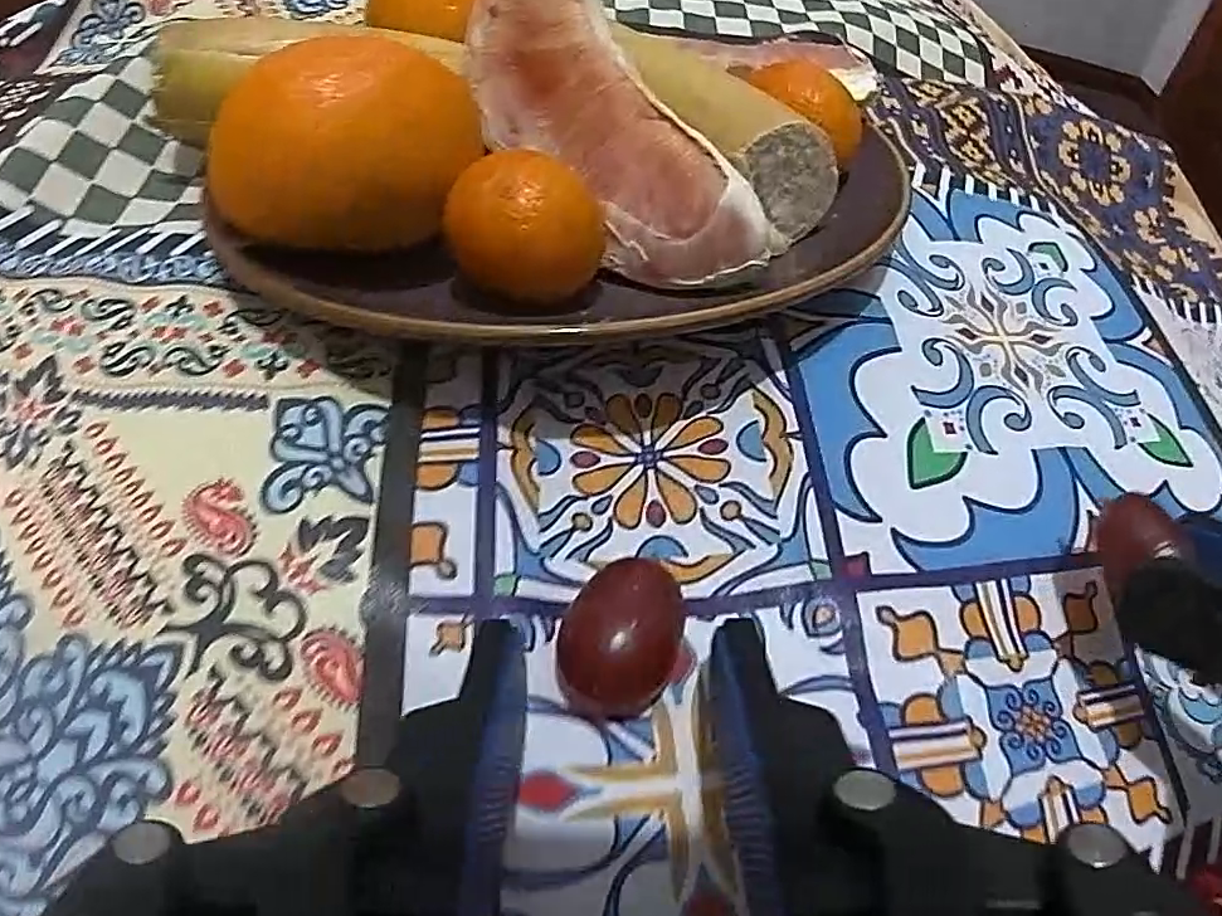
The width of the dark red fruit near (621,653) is 2.1 cm.
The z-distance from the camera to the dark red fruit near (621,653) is 11.9 cm.
